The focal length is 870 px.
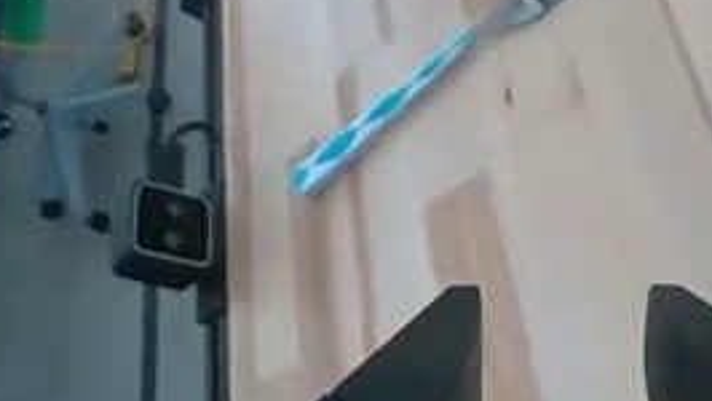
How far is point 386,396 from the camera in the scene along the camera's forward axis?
0.245ft

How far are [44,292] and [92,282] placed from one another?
31.3 centimetres

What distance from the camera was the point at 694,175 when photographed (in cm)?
27.6

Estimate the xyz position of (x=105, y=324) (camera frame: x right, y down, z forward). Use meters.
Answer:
(-0.651, 0.327, 2.427)

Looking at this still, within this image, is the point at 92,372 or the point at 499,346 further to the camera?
the point at 92,372

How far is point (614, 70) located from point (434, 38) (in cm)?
11.0

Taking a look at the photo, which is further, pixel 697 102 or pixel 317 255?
pixel 317 255

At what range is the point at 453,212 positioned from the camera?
0.36 m

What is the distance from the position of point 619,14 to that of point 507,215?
0.291ft

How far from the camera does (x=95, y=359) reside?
2.40 m

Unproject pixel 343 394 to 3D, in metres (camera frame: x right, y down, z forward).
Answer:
(-0.001, 0.017, 0.076)

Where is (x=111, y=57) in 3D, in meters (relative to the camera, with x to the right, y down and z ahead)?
(-0.750, -0.449, 2.822)

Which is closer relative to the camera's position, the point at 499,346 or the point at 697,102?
the point at 697,102

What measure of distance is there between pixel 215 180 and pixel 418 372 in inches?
17.42

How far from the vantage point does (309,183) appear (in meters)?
0.43

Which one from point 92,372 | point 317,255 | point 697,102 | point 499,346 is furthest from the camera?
point 92,372

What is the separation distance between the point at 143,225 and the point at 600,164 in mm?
251

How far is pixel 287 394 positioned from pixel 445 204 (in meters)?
0.12

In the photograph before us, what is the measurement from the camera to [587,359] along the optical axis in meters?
0.29

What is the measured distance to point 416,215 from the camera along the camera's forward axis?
0.38 metres

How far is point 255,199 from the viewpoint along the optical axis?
18.86 inches

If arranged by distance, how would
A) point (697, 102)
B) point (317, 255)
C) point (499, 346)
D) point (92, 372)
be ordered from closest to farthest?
point (697, 102)
point (499, 346)
point (317, 255)
point (92, 372)

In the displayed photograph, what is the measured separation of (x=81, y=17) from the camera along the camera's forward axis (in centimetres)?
314.0
